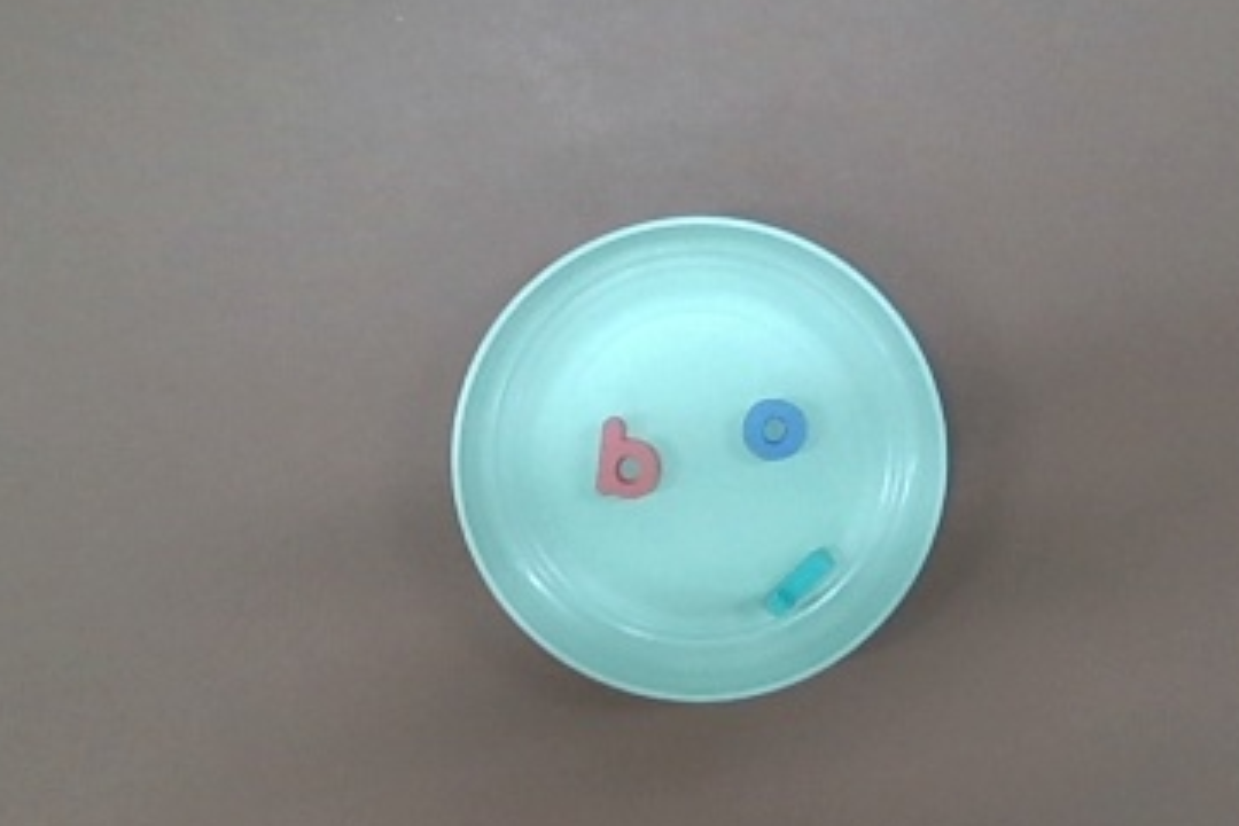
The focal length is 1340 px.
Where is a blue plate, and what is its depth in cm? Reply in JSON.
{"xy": [696, 418], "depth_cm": 54.9}
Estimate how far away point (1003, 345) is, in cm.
55.0
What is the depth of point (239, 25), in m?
0.523
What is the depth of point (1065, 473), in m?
0.562
